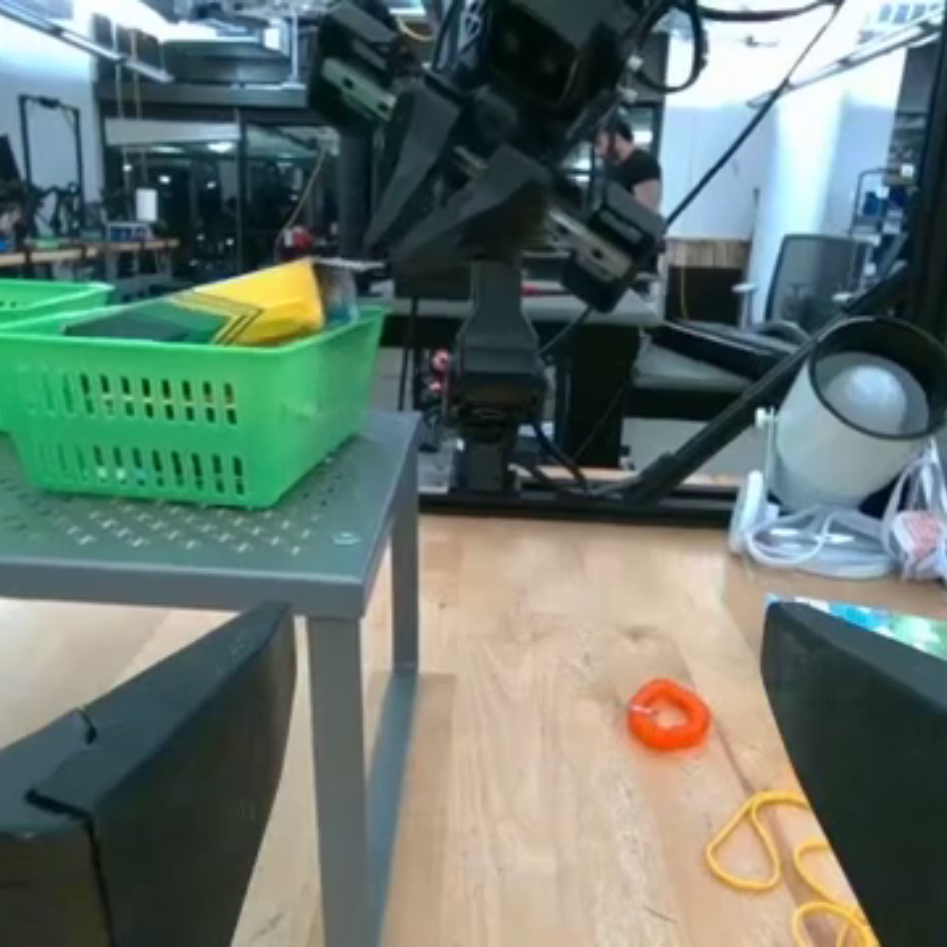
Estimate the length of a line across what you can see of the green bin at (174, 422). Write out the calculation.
Real span ≈ 14.6 cm
Edges: (2, 400), (365, 409)
Apparent span = √((365 - 2)² + (409 - 400)²) = 363 px
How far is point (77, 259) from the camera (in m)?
4.50
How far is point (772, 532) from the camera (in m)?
0.69
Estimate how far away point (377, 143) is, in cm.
39.6
